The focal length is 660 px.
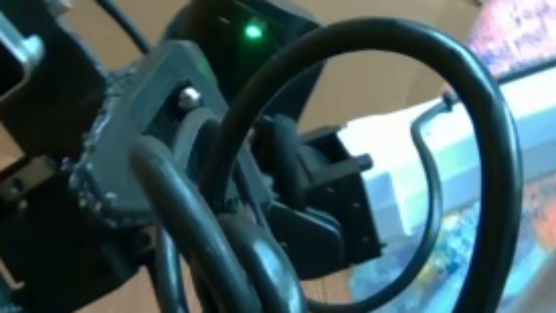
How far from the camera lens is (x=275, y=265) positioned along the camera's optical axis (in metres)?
0.084

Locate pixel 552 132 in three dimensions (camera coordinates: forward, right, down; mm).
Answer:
(365, 150, -12)

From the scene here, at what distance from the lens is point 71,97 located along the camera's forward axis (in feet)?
0.855

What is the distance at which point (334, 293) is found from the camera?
3.048 feet

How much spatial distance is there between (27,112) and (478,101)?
212 millimetres

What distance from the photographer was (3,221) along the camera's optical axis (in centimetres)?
27.0

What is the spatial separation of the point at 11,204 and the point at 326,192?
0.151 metres

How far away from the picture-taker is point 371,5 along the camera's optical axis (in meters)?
0.913

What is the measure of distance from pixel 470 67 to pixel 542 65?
12.37 inches

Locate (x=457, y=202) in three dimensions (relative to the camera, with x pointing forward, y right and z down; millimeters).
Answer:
(367, 100, 26)

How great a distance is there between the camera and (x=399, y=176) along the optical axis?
0.349 m

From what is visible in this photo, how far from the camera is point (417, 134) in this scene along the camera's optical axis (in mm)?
359

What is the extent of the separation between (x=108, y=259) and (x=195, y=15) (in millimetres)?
123

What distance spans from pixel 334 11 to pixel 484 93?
84.1 centimetres

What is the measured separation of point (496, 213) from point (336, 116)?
2.870 feet

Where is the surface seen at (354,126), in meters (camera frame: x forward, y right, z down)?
(0.375, 0.043, -0.016)

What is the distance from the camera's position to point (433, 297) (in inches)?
43.02

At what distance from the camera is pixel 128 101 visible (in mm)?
193
